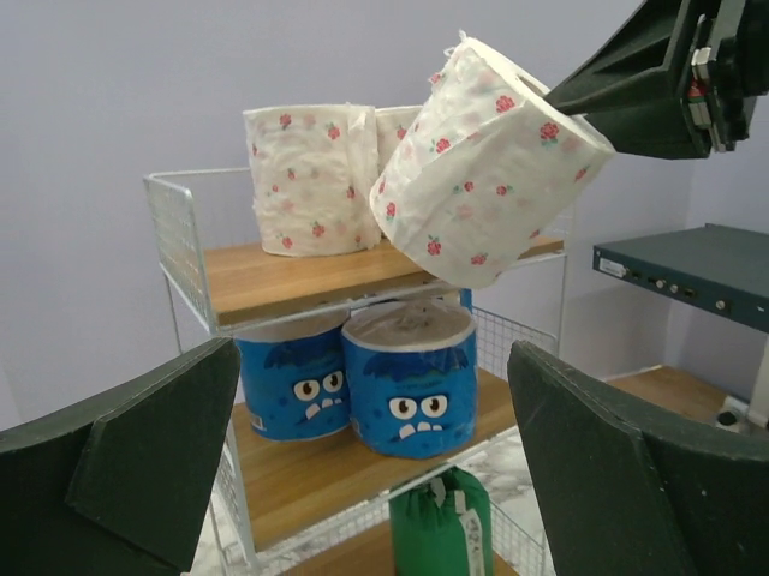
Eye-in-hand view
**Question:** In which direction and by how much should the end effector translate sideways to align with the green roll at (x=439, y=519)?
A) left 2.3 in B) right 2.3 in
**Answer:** B

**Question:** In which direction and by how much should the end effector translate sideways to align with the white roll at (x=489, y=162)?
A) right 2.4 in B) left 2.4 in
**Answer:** A

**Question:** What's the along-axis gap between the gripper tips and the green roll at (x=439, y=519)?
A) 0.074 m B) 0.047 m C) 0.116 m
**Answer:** B

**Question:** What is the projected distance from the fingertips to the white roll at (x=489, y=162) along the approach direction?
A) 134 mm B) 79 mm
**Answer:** A

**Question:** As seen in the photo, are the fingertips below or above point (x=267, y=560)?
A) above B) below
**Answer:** A

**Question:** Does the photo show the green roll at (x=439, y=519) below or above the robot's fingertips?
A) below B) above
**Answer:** A

